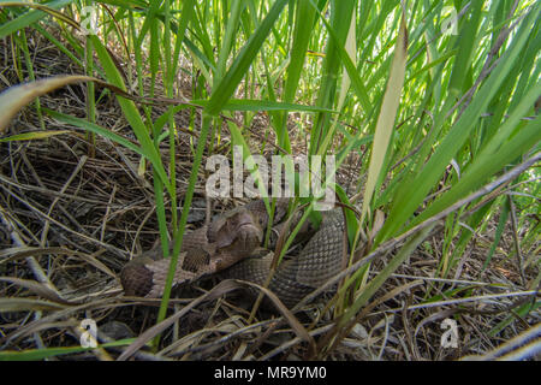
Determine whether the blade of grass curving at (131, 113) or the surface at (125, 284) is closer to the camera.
The blade of grass curving at (131, 113).

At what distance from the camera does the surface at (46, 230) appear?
About 0.330 meters.

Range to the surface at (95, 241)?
About 0.336 meters.

